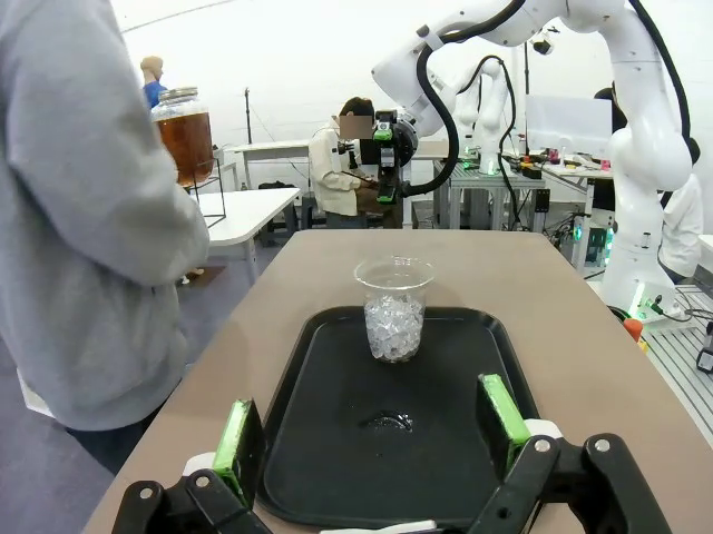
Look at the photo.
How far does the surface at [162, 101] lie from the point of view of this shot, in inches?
35 in.
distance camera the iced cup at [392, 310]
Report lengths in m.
0.43 m.
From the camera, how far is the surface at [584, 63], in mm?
2871 mm.
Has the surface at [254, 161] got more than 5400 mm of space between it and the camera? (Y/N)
N.
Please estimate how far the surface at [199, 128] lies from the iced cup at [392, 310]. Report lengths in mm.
797 mm.
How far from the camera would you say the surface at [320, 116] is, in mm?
3621 mm.
